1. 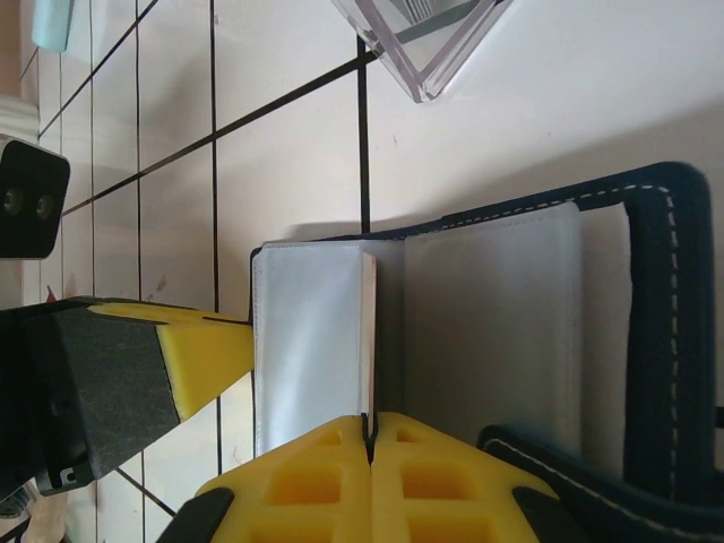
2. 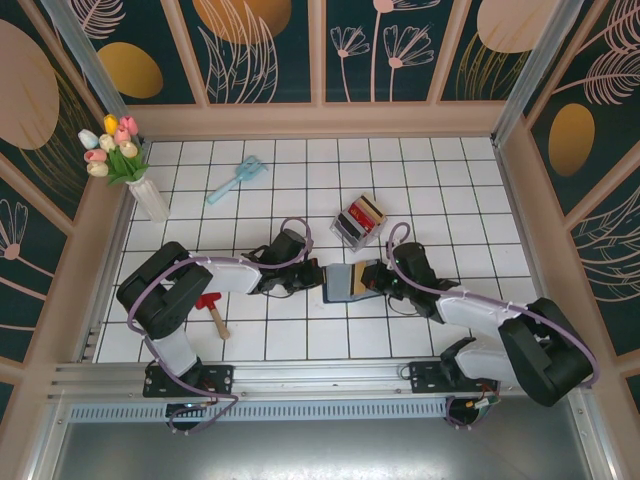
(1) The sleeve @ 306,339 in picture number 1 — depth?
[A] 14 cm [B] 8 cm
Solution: A
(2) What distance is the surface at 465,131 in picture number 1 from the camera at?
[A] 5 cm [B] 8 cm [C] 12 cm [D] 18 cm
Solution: C
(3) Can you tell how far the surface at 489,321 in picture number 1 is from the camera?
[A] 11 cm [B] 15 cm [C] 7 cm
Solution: A
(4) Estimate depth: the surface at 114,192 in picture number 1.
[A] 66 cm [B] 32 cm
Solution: B
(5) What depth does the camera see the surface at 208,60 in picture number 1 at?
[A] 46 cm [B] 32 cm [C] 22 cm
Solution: C
